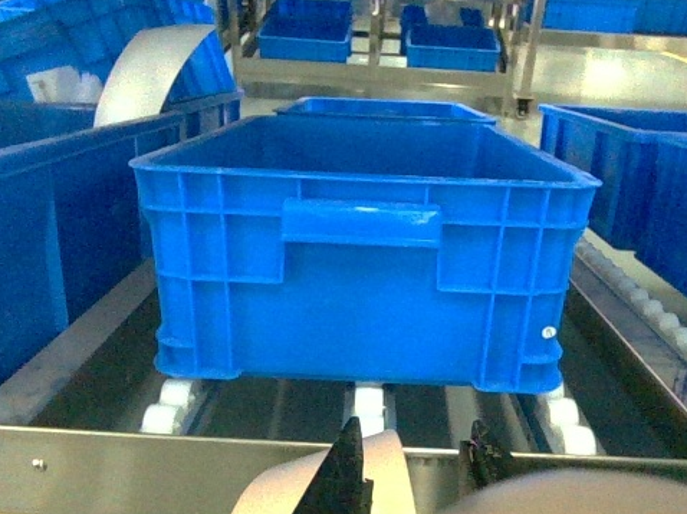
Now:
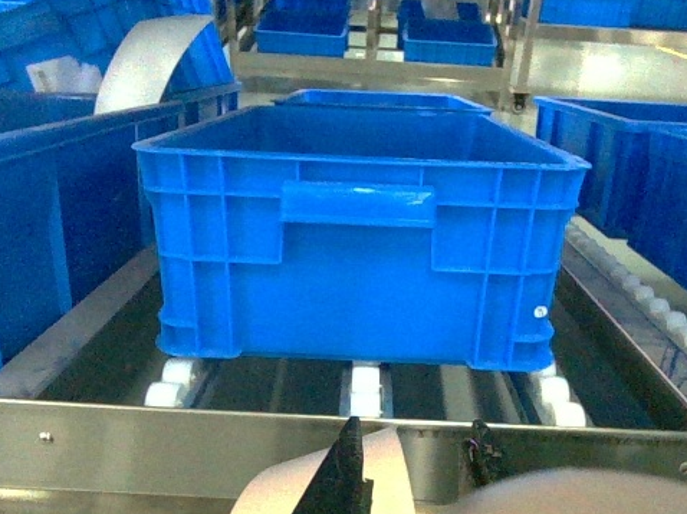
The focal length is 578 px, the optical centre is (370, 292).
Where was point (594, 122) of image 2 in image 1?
[600, 132]
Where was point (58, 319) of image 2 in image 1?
[52, 339]
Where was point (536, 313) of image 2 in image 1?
[545, 334]
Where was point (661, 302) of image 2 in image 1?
[671, 317]
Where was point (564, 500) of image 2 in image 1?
on the gripper
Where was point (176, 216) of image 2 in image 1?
[174, 234]
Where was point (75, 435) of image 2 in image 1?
[69, 462]
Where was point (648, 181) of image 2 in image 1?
[656, 192]
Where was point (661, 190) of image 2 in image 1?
[670, 201]
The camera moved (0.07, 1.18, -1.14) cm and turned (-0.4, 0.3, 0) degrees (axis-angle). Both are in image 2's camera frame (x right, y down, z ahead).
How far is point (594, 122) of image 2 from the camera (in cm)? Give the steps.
In image 1: (600, 132)
Lens distortion: small
Corrected for the turn = (600, 132) rotated by (0.4, -0.3, 0) degrees = (597, 128)
Shift in y = 128 - 122 = 6 px, too small to triangulate
Estimated depth ≈ 91.1 cm
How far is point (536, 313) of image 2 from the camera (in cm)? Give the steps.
In image 1: (545, 334)
Lens distortion: small
Corrected for the turn = (545, 334) rotated by (0.4, -0.3, 0) degrees = (542, 330)
Shift in y = 330 - 313 = 17 px
Pixels from centre = 330 - 292 = 38 px
Depth = (focal length * move down - pixels from centre * move ahead) / shift = (578 * 1.18 - 38 * (-1.14)) / 17 = (682.04 - (-43.32)) / 17 = 725.36 / 17 = 42.7 cm
